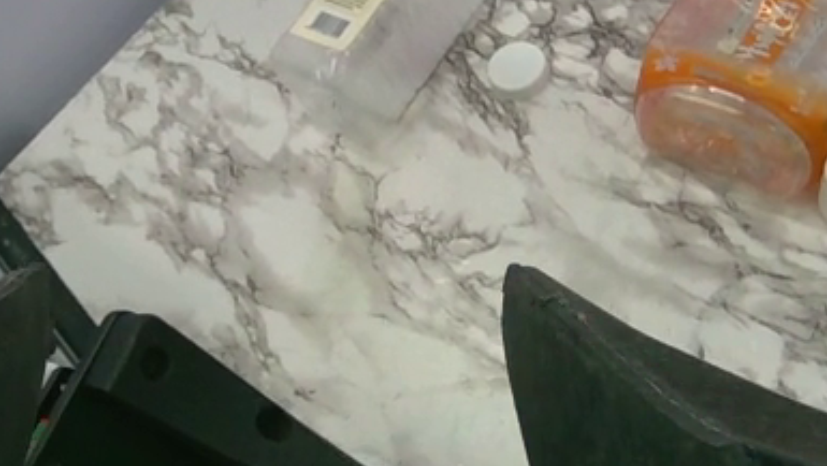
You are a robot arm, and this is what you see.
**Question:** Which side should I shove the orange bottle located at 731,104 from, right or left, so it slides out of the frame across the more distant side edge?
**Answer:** Right

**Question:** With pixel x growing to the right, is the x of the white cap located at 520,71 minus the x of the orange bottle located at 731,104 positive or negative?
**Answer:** Negative

